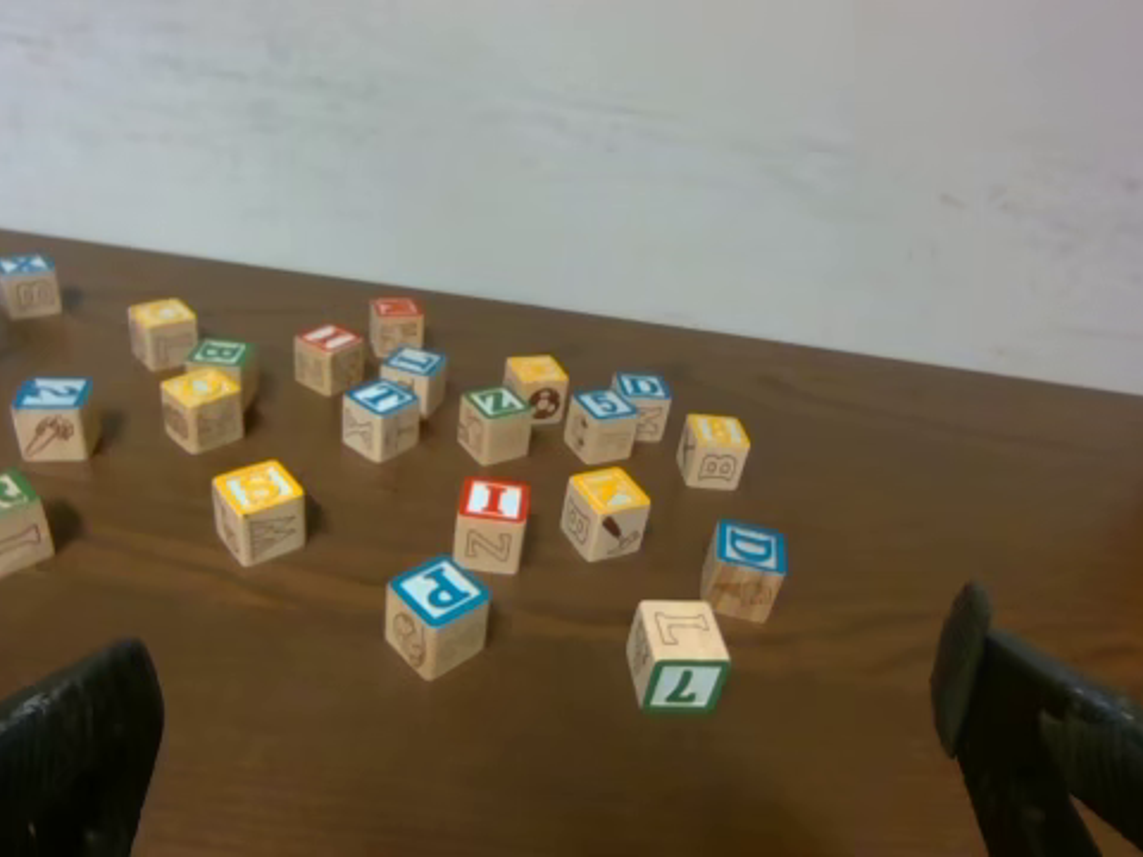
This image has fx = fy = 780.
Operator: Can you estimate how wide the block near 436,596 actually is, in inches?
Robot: Best guess: 1.7 in.
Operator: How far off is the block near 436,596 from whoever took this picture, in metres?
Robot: Close to 0.293 m.
